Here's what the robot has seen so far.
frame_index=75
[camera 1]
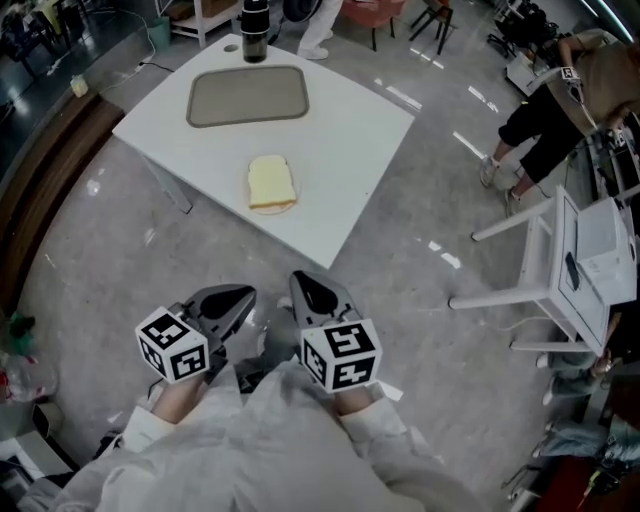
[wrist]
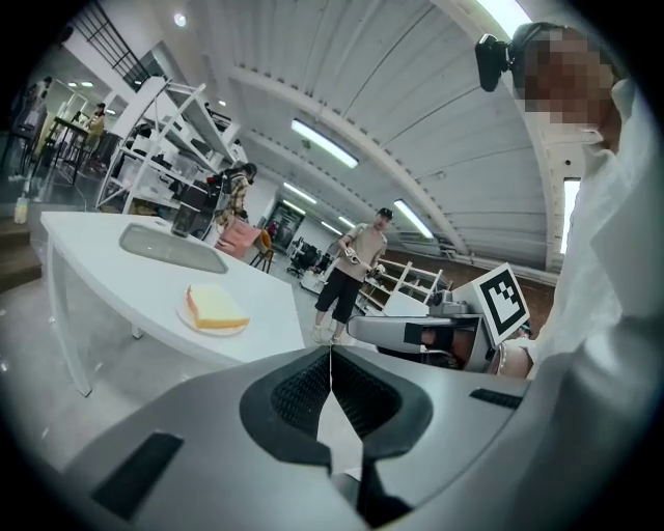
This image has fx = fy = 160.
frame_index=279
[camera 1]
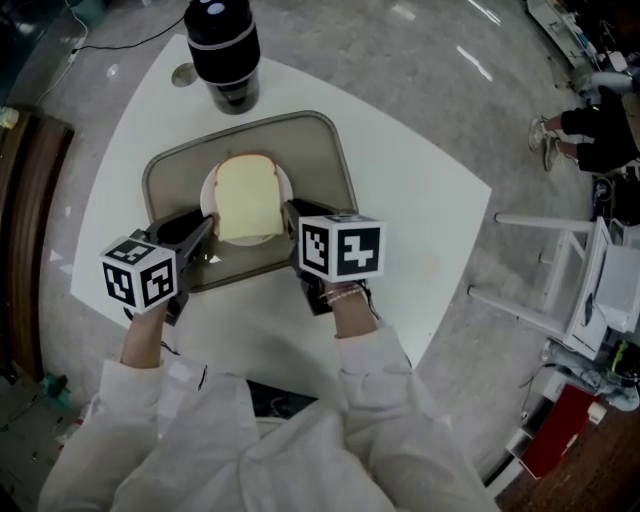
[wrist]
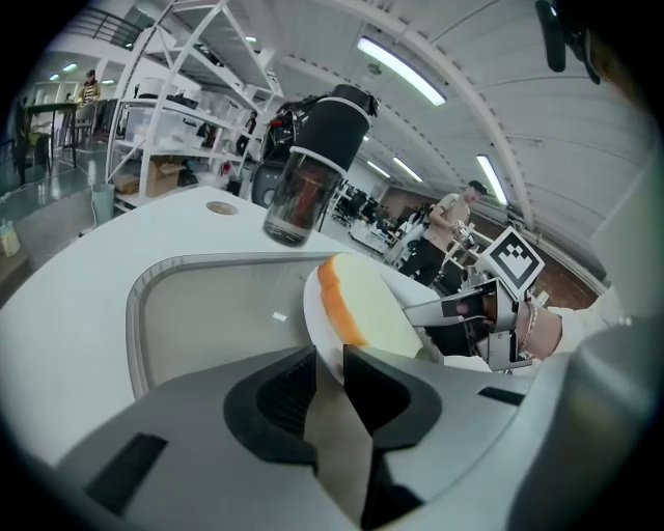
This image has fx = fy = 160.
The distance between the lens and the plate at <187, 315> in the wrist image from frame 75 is 0.22m.
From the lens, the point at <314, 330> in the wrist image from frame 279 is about 0.12m away.
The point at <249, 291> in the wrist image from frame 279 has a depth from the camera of 0.14m.
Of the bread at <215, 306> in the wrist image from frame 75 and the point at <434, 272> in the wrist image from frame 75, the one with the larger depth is the point at <434, 272> in the wrist image from frame 75.
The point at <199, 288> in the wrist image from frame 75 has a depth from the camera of 0.29m.
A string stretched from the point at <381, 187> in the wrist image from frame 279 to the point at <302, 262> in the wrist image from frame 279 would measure 5.70m.
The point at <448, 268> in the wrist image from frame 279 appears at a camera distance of 3.21m.
